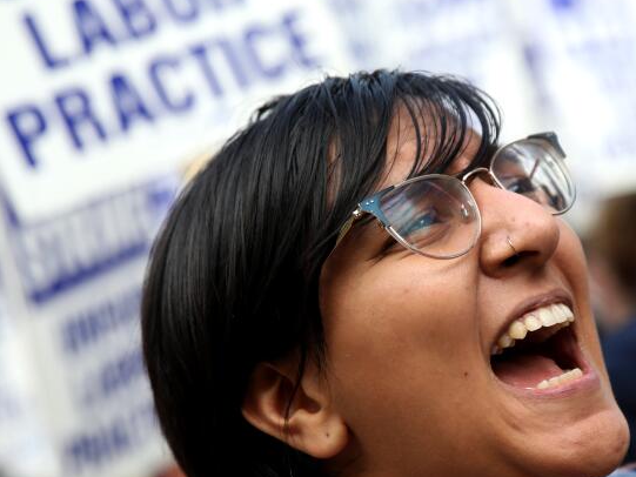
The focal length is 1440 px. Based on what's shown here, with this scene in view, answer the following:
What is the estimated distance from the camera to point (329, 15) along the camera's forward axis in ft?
13.0

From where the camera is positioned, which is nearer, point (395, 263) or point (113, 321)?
point (395, 263)

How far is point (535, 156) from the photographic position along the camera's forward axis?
6.25 ft

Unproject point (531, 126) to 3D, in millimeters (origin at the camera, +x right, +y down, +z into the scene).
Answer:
(950, -500, 6363)

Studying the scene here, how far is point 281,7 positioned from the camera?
3.90 meters

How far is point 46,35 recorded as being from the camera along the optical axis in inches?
150

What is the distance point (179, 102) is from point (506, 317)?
2284 mm

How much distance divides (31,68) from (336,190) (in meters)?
2.21

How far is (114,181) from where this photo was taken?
3862mm

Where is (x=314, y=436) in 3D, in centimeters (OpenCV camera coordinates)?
(0, 25, 181)

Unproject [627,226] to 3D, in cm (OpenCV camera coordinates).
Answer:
(119, -5, 548)

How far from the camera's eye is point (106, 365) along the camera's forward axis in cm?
438

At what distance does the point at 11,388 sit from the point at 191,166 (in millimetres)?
6886

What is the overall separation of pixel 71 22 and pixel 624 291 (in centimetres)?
256

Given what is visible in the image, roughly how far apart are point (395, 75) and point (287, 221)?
29 cm

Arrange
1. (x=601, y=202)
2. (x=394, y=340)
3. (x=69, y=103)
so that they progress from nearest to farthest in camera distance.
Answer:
(x=394, y=340), (x=69, y=103), (x=601, y=202)

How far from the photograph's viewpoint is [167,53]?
3874 mm

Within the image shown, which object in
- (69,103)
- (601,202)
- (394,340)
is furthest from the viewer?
(601,202)

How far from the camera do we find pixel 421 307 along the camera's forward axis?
1682 millimetres

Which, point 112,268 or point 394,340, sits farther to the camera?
point 112,268

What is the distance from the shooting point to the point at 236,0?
3.92m

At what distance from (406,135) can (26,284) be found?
2.89 metres

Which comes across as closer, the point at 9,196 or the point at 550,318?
the point at 550,318
